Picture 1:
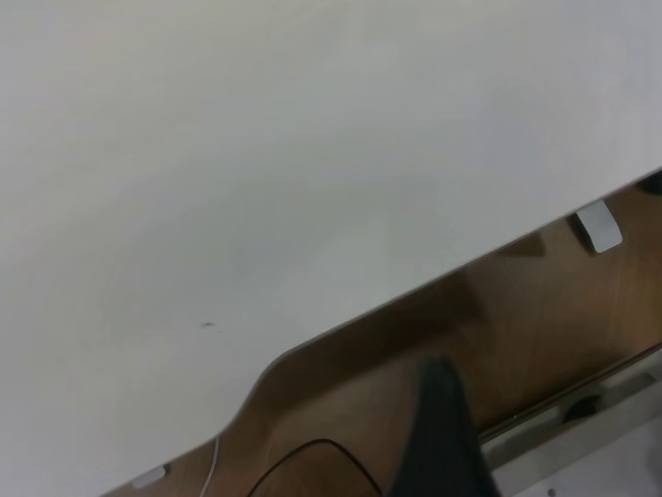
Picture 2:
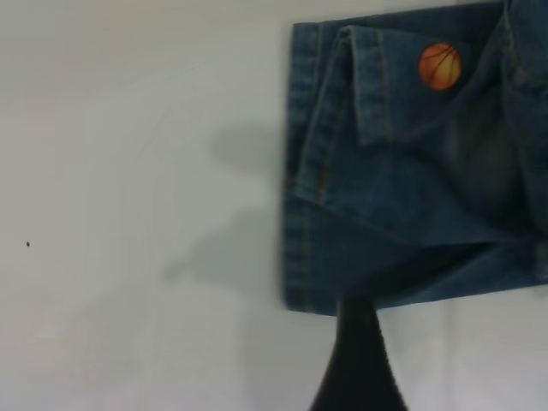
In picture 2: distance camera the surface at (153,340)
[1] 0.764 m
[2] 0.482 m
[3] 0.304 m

3

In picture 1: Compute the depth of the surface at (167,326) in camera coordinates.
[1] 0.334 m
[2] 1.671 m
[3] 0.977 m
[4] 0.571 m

1

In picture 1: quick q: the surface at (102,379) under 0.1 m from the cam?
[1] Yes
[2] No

2

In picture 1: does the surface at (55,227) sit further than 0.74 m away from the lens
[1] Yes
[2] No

2

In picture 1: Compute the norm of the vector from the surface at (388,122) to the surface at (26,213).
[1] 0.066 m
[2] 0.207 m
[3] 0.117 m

2

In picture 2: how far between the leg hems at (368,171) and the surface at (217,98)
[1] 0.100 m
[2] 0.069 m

1

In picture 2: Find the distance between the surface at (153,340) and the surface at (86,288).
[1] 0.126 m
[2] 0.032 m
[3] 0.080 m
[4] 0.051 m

4

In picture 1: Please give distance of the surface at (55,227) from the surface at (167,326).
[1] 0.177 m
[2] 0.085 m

2

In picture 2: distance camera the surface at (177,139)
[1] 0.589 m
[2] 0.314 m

2

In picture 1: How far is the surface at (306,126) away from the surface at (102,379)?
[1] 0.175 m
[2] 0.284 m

1

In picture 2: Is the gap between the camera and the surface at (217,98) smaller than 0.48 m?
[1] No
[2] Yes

2

